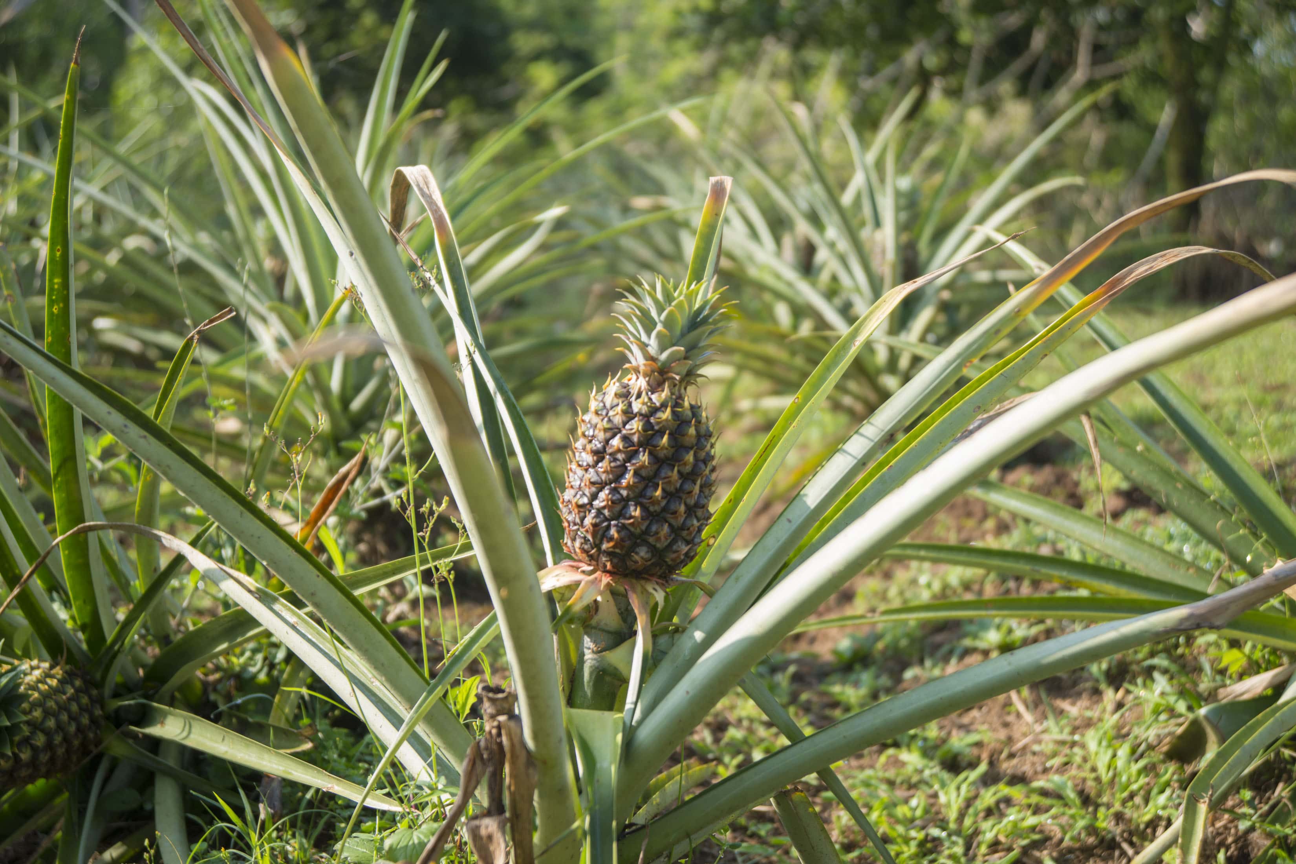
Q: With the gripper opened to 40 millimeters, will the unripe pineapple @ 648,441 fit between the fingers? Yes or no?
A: no
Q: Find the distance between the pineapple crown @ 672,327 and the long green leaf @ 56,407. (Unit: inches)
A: 20.3 inches
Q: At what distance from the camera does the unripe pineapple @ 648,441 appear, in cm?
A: 71.6 centimeters
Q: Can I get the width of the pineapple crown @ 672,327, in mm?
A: 88 millimeters
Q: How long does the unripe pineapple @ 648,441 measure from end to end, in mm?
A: 230 millimeters
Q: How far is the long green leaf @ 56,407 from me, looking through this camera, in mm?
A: 779 millimeters
